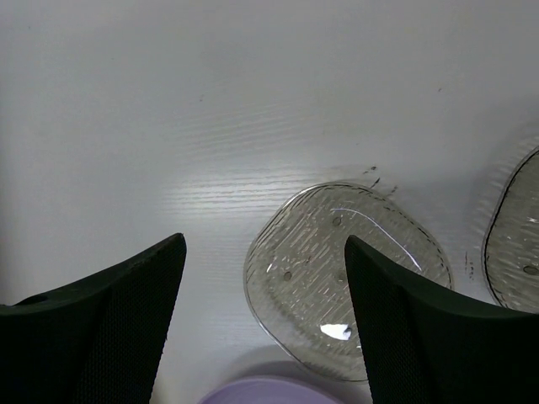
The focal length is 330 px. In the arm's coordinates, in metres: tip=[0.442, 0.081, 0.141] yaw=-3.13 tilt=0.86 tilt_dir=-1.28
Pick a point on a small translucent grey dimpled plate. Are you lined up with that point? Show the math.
Small translucent grey dimpled plate: pixel (295, 273)
Where the gripper would land, going straight down: (318, 215)
Offset right in the image ≈ -0.019 m
Offset up in the image ≈ -0.049 m
Image right, in the arm's axes = (cos(yaw), sin(yaw)) = (cos(-3.13), sin(-3.13)) = (-1.000, -0.012)
Image up, in the arm's axes = (-sin(yaw), cos(yaw)) = (0.012, -1.000)
Move = offset right × image right + offset up × image up = -0.019 × (-1.000, -0.012) + (-0.049) × (0.012, -1.000) = (0.018, 0.049) m
New position = tip + move = (0.442, 0.081) + (0.018, 0.049) = (0.460, 0.130) m
Length of the move = √(0.018² + 0.049²) = 0.052 m
Lined up (within 0.02 m)? 0.052 ≥ 0.02, so no
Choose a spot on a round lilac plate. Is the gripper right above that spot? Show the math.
Round lilac plate: pixel (261, 390)
Where the gripper would land, going straight down: (318, 215)
Offset right in the image ≈ -0.046 m
Offset up in the image ≈ -0.151 m
Image right, in the arm's axes = (cos(yaw), sin(yaw)) = (cos(-3.13), sin(-3.13)) = (-1.000, -0.012)
Image up, in the arm's axes = (-sin(yaw), cos(yaw)) = (0.012, -1.000)
Move = offset right × image right + offset up × image up = -0.046 × (-1.000, -0.012) + (-0.151) × (0.012, -1.000) = (0.044, 0.152) m
New position = tip + move = (0.442, 0.081) + (0.044, 0.152) = (0.486, 0.233) m
Length of the move = √(0.044² + 0.152²) = 0.158 m
Lined up (within 0.02 m)? 0.158 ≥ 0.02, so no
